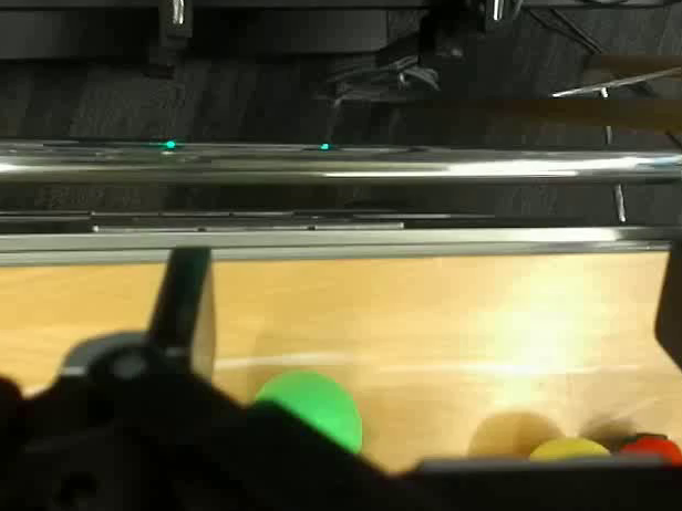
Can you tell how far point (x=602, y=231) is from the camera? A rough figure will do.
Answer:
Roughly 58 cm
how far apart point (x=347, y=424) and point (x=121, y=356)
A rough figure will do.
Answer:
Roughly 36 cm
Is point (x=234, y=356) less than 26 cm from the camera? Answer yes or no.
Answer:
No
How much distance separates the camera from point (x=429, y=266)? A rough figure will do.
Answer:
Roughly 52 cm
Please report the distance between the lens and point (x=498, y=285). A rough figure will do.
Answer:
Roughly 54 cm
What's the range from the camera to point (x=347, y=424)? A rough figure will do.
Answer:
Roughly 46 cm
